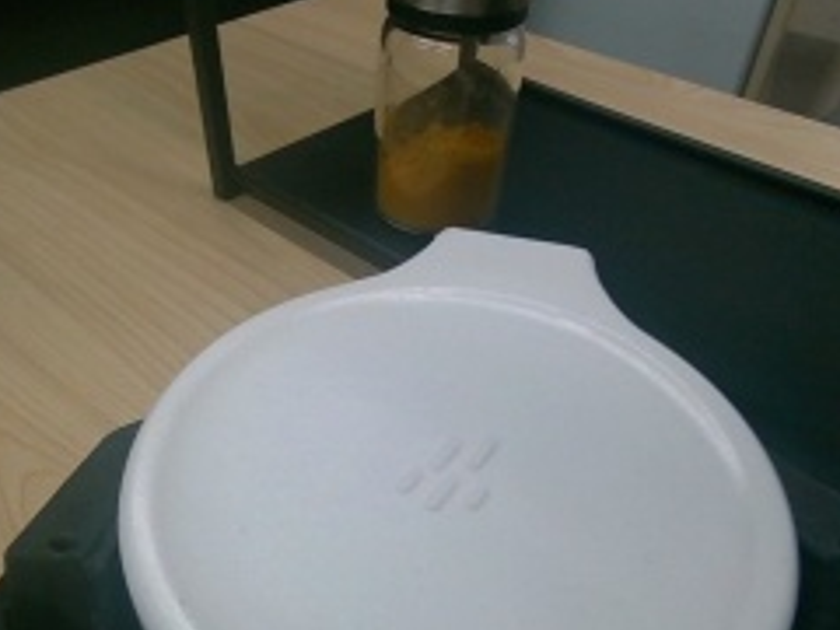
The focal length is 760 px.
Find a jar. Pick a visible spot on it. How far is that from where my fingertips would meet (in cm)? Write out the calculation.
Where the fingertips would meet: pixel (412, 472), depth ≈ 11.2 cm
Jar: pixel (453, 33), depth ≈ 28.5 cm
Ahead = object depth - fingertip depth = 28.5 - 11.2 = 17.3 cm
Right of the fingertips ≈ 2.9 cm
Down from the fingertips ≈ -15.2 cm
Distance = √(ahead² + right² + down²) = √(17.3² + 2.9² + (-15.2)²) = 23.2 cm
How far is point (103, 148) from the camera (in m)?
0.435
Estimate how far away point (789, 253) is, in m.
0.343
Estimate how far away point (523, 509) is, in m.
0.070
